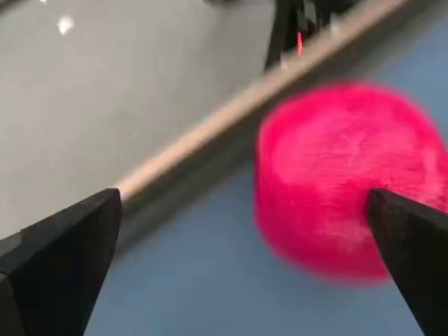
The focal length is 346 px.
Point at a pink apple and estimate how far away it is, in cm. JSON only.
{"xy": [337, 167], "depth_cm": 11.4}
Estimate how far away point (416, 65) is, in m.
0.195
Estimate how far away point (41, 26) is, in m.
1.236
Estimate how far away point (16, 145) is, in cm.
110.2
